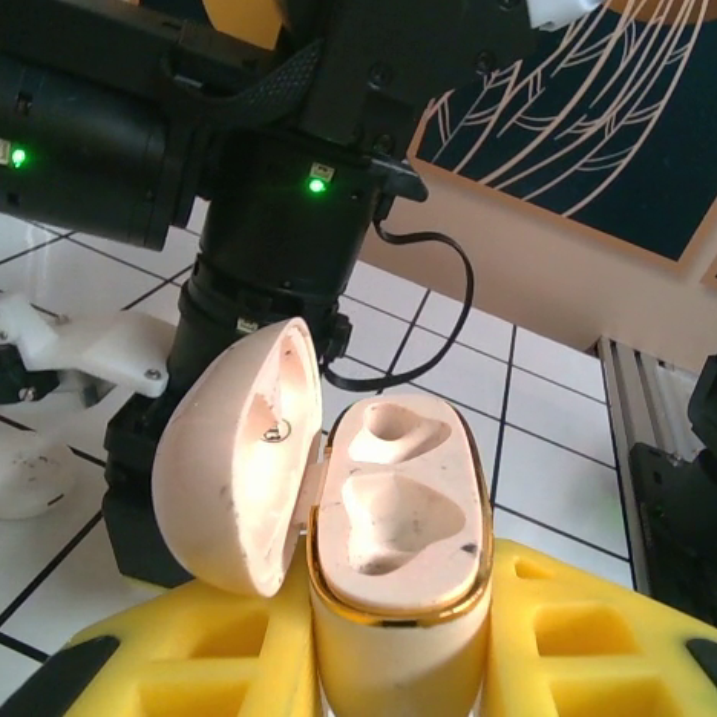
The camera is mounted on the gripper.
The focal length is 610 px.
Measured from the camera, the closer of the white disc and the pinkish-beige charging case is the pinkish-beige charging case.
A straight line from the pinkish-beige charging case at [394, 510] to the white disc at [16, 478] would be 269 mm long.
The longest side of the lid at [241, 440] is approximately 34 mm.
